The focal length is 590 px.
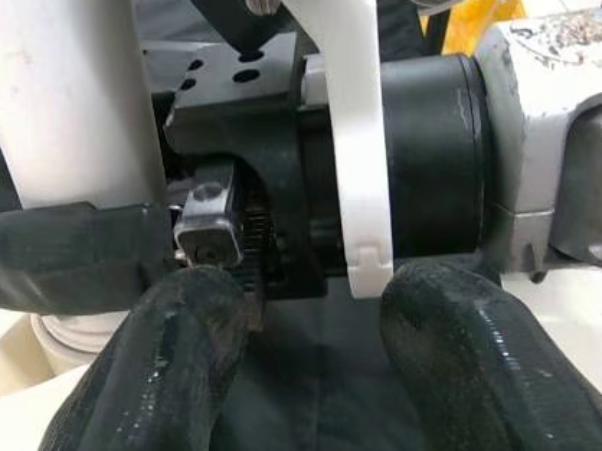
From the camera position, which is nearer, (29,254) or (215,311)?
(215,311)

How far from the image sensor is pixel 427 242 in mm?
125

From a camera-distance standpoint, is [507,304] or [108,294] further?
[108,294]

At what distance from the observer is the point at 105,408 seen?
59 millimetres

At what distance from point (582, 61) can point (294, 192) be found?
5.7 centimetres

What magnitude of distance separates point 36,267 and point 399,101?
8.4cm

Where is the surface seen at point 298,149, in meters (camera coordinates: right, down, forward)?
(-0.001, -0.015, 0.117)

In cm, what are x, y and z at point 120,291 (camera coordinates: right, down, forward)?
(-3.9, 1.4, 12.3)

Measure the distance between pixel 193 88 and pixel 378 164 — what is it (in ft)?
0.14

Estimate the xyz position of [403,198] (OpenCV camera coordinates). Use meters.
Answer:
(0.021, -0.005, 0.122)

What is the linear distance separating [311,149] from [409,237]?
0.091ft

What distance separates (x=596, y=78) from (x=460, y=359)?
6.4 centimetres

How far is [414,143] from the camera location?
0.12m

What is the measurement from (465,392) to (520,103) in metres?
0.06

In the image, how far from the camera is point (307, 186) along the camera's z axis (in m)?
0.12

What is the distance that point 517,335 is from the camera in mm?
68

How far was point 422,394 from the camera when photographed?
83 millimetres

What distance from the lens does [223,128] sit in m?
0.12

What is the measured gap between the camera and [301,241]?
0.12 metres

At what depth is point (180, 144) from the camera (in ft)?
0.40

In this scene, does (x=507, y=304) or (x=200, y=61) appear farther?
(x=200, y=61)
